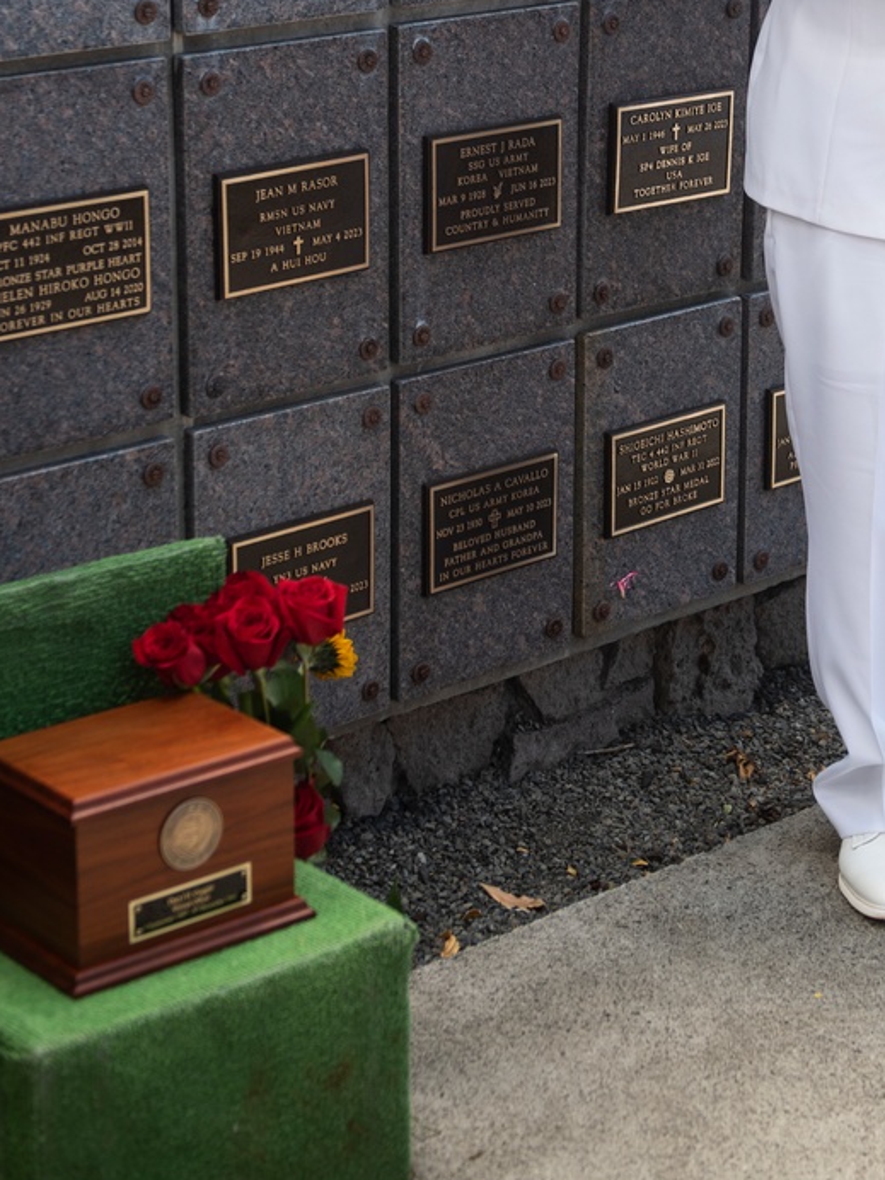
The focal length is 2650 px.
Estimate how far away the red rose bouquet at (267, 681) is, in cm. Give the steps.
Endpoints: (302, 576), (300, 859)
True span ≈ 29.4 cm
Apparent span = √((302 − 300)² + (859 − 576)²) = 283 px
Distance = focal length × true span ÷ apparent span = 2650 × 29.4 ÷ 283 = 275.3 cm
